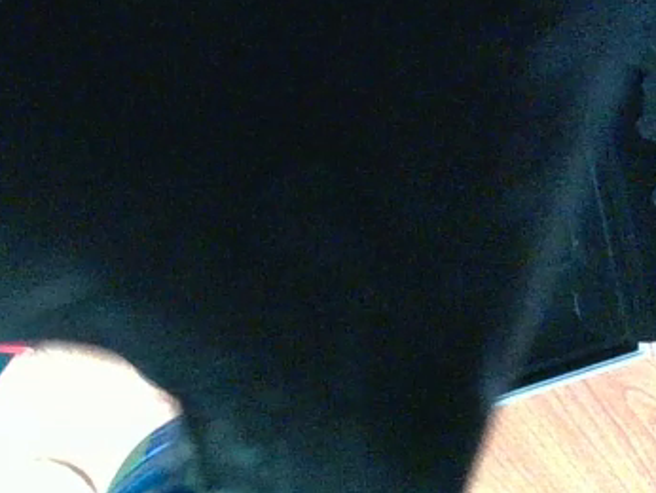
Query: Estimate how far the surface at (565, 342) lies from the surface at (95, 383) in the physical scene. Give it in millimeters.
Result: 235 mm.
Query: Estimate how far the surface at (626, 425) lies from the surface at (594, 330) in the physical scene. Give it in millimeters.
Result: 68 mm.
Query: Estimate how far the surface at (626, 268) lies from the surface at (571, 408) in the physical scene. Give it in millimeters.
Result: 84 mm.
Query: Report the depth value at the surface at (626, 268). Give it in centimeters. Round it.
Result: 37 cm.
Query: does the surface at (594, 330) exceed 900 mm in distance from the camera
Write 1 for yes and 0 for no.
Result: 0
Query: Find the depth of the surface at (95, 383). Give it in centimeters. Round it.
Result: 35 cm.
